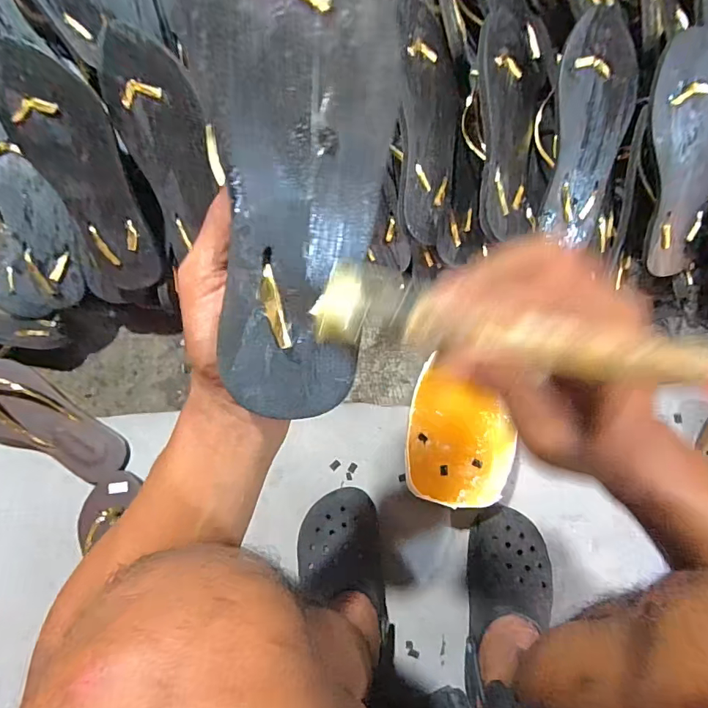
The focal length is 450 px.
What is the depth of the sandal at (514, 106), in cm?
50.9
